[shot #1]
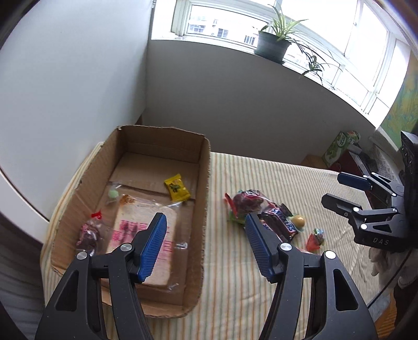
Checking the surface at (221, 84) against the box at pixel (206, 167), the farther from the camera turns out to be the surface at (221, 84).
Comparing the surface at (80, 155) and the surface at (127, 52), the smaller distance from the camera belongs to the surface at (80, 155).
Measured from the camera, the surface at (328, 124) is 673 millimetres away.
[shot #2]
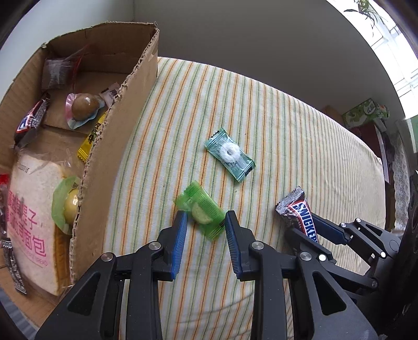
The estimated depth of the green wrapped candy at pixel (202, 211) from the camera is 117 millimetres.
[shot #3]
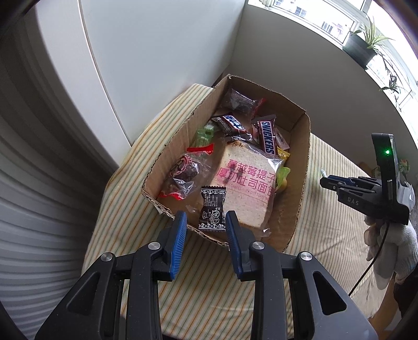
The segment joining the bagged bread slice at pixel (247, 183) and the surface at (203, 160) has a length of 61 millimetres.
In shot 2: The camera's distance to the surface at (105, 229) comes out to 102 millimetres.
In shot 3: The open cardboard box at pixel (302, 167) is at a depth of 185 millimetres.
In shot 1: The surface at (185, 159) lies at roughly 291 millimetres from the camera.
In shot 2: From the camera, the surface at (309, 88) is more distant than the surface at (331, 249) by 403 millimetres.
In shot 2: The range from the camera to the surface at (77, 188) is 96 millimetres.
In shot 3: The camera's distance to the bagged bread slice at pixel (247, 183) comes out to 181 millimetres.
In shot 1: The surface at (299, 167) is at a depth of 352 millimetres.
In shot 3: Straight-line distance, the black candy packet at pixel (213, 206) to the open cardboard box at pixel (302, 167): 130 millimetres.
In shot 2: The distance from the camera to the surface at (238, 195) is 132 millimetres.
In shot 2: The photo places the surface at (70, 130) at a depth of 108 millimetres.
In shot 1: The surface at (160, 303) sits 137 millimetres from the camera.
